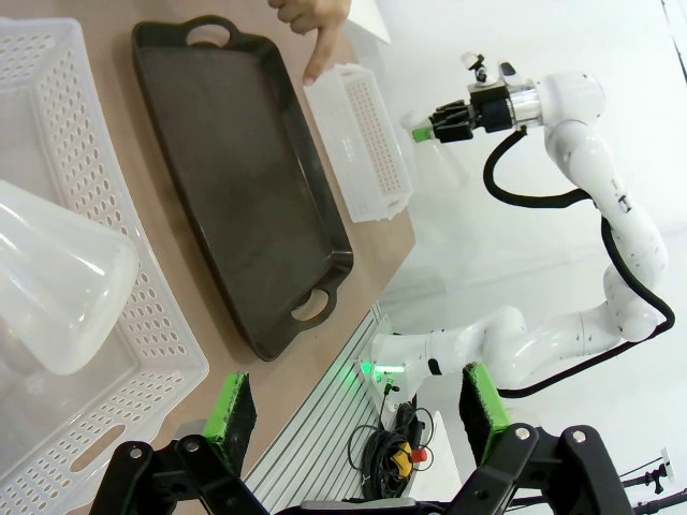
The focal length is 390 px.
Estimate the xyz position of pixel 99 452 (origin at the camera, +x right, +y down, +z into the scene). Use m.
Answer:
(-0.164, 0.127, 0.202)

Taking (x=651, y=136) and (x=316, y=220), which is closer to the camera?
(x=316, y=220)

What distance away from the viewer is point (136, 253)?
23.3cm

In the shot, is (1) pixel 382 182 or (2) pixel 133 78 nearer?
(2) pixel 133 78

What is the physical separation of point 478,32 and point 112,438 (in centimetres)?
170.8

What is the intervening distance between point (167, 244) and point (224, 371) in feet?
0.461

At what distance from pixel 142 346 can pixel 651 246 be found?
0.744 m

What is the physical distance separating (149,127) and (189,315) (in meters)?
0.192

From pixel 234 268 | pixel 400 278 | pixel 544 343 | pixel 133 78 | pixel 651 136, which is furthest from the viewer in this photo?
pixel 400 278

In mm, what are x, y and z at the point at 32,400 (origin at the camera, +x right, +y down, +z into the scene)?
(-218, 97, 197)

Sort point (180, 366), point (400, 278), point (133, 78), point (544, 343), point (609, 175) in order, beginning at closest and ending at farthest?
point (180, 366) < point (133, 78) < point (609, 175) < point (544, 343) < point (400, 278)

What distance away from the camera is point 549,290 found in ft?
5.349

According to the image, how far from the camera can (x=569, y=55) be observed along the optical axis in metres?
1.217

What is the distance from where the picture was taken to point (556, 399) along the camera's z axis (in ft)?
5.116

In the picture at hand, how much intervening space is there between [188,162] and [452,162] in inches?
55.50

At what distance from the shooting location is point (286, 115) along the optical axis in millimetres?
559

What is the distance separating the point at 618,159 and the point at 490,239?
27.34 inches

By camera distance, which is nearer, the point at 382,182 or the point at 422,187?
the point at 382,182

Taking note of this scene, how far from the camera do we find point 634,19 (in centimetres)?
100.6

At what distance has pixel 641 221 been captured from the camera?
0.519m

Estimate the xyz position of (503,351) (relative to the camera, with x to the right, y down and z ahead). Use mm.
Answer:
(374, 206, 838)

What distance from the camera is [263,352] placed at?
0.409 meters

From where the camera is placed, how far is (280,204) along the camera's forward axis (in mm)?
522
